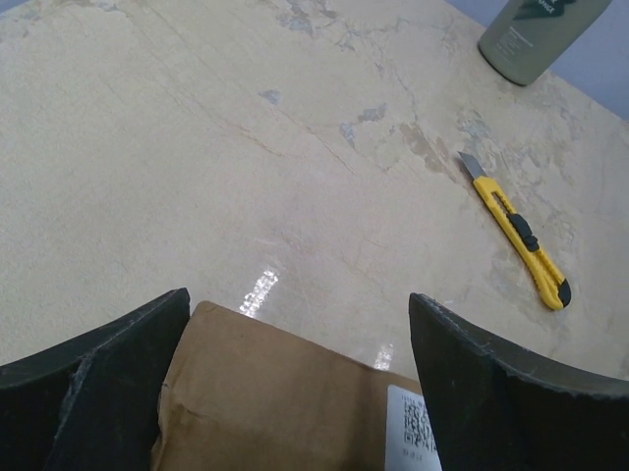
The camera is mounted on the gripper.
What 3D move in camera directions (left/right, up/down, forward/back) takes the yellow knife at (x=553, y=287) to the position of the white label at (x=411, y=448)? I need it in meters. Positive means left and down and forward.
0.15, 0.04, -0.17
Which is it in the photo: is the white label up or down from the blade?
down
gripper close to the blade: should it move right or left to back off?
left
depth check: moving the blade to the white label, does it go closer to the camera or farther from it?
closer
